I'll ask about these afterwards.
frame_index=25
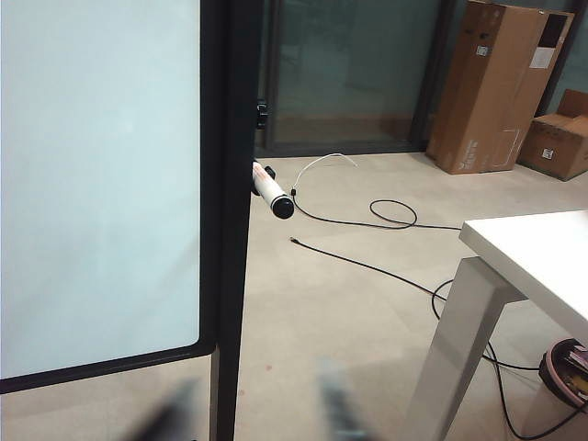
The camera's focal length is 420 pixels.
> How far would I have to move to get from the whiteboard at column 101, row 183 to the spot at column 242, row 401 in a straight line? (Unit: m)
~0.94m
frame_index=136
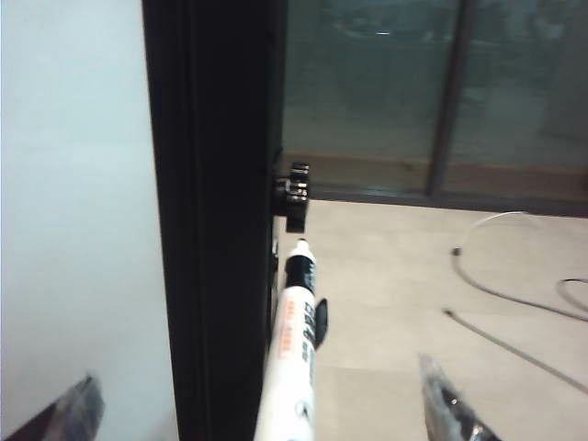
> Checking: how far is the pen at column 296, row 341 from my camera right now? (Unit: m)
~0.14m
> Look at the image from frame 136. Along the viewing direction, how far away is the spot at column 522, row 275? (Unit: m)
~1.77m
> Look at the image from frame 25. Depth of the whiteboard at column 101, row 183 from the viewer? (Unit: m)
~0.29m
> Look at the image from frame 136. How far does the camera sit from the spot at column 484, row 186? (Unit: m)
~2.25m
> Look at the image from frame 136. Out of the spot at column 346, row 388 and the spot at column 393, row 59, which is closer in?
The spot at column 346, row 388
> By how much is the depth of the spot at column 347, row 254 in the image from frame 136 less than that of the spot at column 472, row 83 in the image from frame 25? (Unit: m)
0.55m
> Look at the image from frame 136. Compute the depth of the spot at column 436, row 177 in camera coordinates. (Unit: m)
~2.22m
